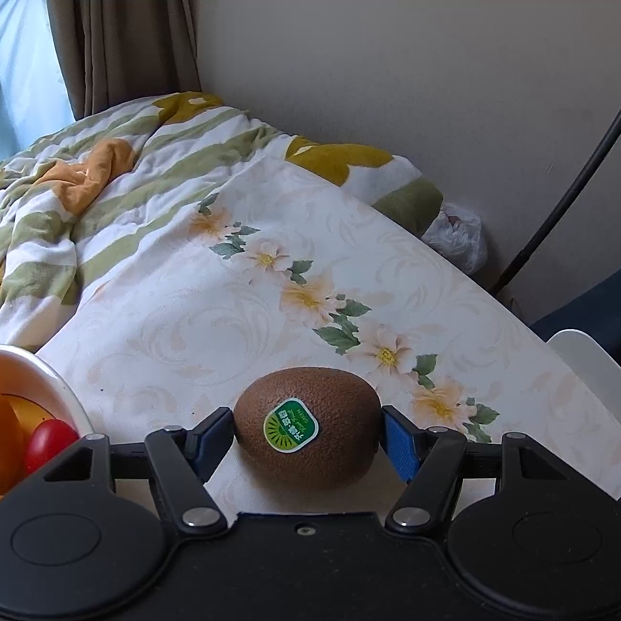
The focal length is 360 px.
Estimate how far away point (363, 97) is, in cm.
63.2
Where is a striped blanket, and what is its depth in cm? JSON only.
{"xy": [67, 191], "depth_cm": 50.2}
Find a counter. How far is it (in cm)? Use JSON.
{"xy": [210, 311], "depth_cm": 19.8}
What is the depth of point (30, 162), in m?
0.589
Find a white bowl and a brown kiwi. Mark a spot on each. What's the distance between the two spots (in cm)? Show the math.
White bowl: at (62, 386), depth ≈ 13.0 cm
Brown kiwi: at (306, 425), depth ≈ 12.4 cm
Difference across the image ≈ 10.9 cm
Depth difference = 13.0 - 12.4 = 0.6 cm
Total distance = sqrt(difference across the image^2 + depth difference^2) = sqrt(10.9^2 + 0.6^2) = 10.9 cm
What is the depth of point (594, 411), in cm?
16.4
